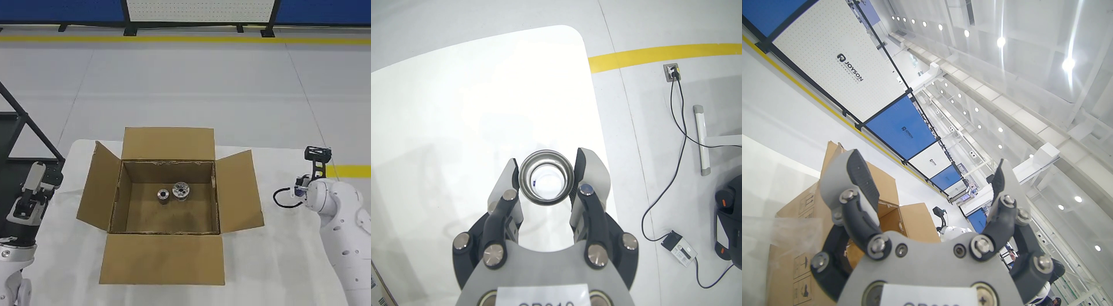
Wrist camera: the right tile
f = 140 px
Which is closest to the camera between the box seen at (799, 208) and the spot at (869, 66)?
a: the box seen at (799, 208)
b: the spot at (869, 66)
a
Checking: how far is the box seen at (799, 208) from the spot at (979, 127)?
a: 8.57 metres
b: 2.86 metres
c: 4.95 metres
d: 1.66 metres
a
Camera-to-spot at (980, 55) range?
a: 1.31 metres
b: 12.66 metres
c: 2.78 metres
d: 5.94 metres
d
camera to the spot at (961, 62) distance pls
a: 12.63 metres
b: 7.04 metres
b
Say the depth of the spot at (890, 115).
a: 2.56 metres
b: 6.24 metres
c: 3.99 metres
a
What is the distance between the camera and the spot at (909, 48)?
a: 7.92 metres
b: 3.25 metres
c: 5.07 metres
a
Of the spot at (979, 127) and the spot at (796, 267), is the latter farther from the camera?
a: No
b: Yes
a
